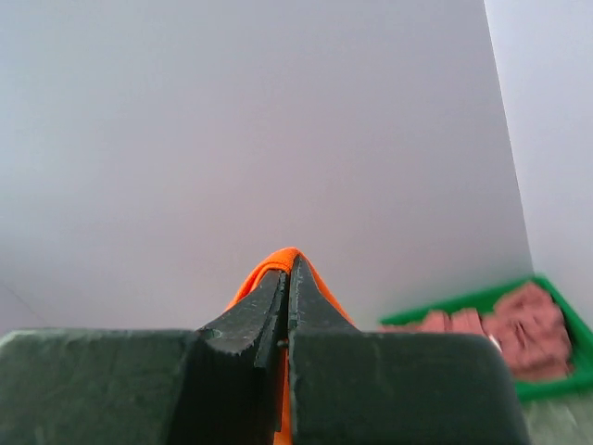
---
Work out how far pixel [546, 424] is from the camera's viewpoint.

598 millimetres.

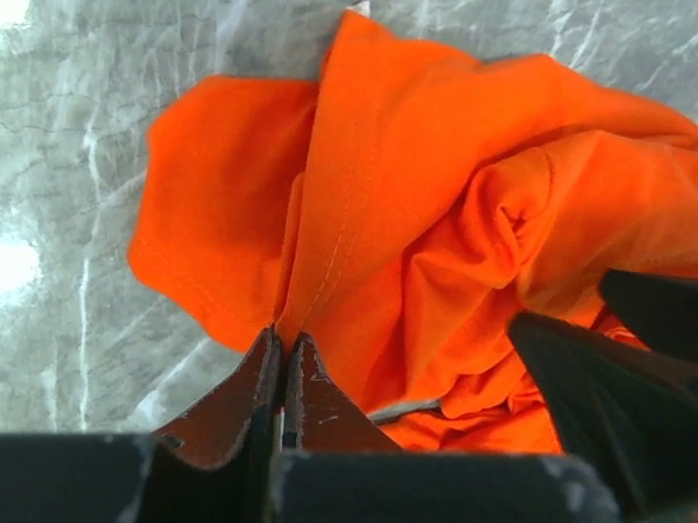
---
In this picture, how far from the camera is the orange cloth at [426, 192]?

183 millimetres.

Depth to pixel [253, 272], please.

197 millimetres.

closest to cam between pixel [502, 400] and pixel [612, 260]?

Pixel [612, 260].

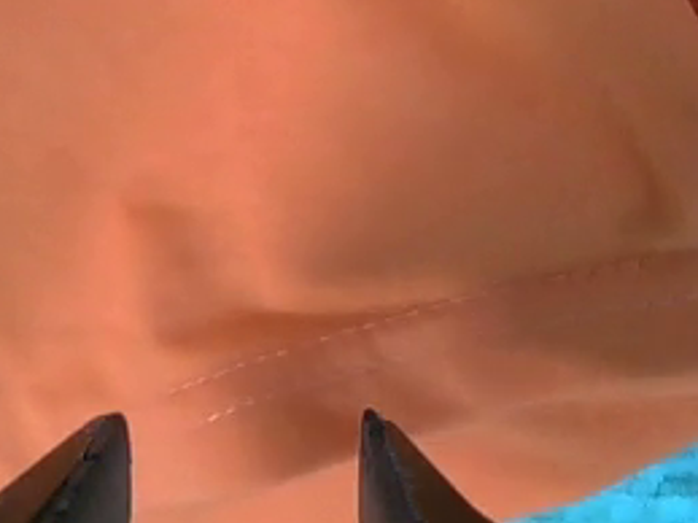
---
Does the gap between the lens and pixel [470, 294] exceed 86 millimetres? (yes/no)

Yes.

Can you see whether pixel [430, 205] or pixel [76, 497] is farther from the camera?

Pixel [430, 205].

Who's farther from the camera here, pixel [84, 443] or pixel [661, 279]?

Pixel [661, 279].

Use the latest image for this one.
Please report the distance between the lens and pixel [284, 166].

171 millimetres.

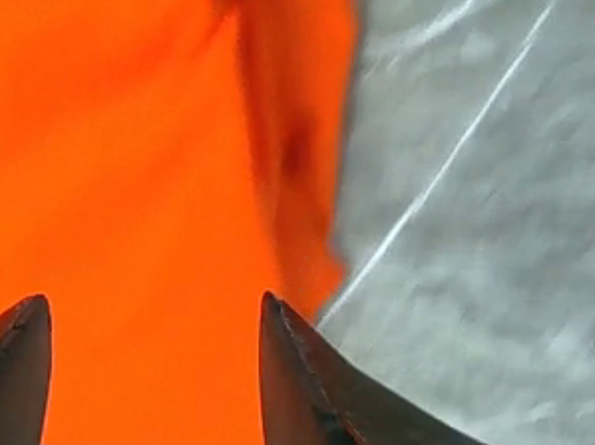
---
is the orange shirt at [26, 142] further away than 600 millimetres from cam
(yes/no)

No.

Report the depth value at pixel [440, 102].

255 millimetres.

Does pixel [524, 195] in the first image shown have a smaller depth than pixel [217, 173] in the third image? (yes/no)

No.

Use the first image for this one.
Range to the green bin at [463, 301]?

808 millimetres.

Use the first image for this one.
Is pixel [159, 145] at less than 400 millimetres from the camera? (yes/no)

No.

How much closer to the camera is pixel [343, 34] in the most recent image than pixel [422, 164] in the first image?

465 millimetres.

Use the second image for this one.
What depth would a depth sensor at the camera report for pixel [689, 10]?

276 millimetres.

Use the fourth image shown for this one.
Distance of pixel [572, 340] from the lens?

284 millimetres.

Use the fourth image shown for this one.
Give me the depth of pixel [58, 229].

260 millimetres.

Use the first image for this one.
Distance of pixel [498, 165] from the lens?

695 millimetres.

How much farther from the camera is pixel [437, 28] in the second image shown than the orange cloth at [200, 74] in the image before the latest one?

57 millimetres.

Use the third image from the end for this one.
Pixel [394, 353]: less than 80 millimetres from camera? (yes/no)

No.

